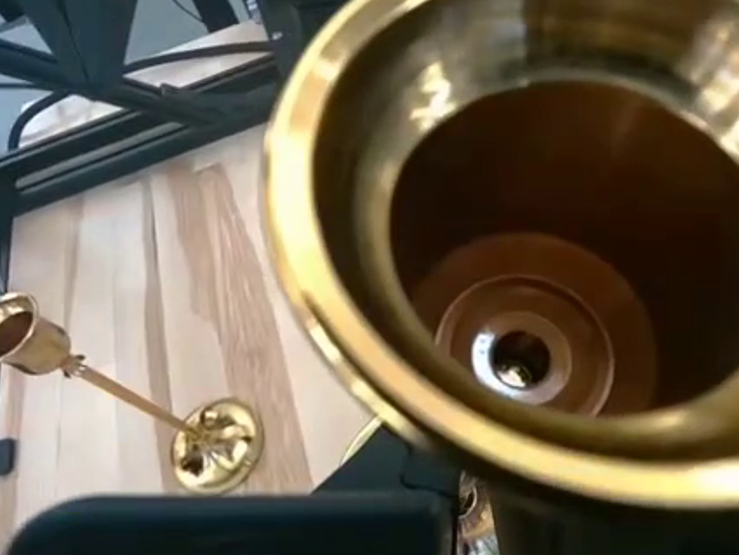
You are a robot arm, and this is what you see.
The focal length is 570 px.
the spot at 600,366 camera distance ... 0.10 meters
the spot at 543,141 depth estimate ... 0.10 meters
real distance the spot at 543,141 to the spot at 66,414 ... 0.46 meters
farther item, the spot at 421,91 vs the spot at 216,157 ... the spot at 216,157
